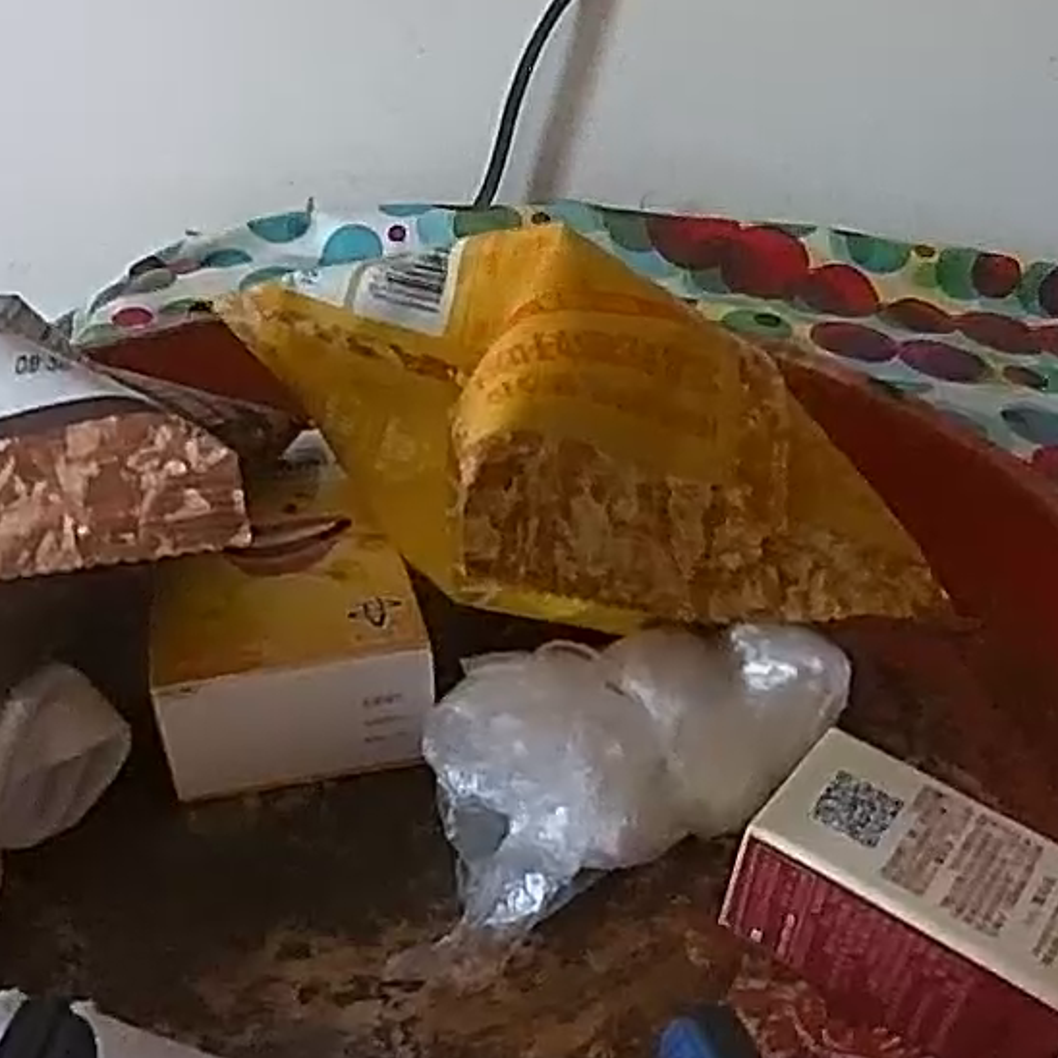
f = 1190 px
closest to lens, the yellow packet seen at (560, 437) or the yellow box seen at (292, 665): the yellow packet
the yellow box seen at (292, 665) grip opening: 4.9cm
